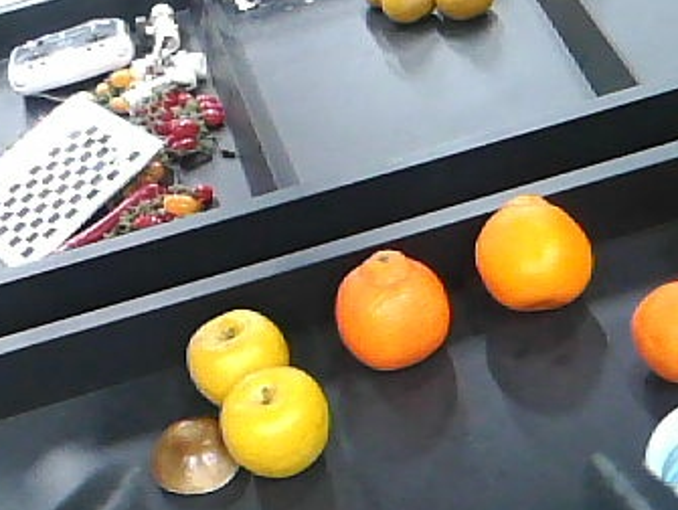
A string stretched from the spot at (67, 391) to the spot at (13, 227) would measure 285 mm.
Between the spot at (67, 391) and the spot at (13, 227), the one that lies farther from the camera is the spot at (13, 227).
The distance from the camera to the spot at (440, 193) is 953 mm.
Between the spot at (258, 454) and the spot at (166, 59), the one that lies farther from the camera is the spot at (166, 59).
In camera coordinates, the spot at (596, 65) has a depth of 1110 mm.
The depth of the spot at (308, 94) is 1229 mm.
Measured in 3D, the distance from the spot at (440, 193) to the spot at (258, 454) is 346 mm.
Taking depth into account, the spot at (308, 94) and the spot at (166, 59) are 206 mm apart.
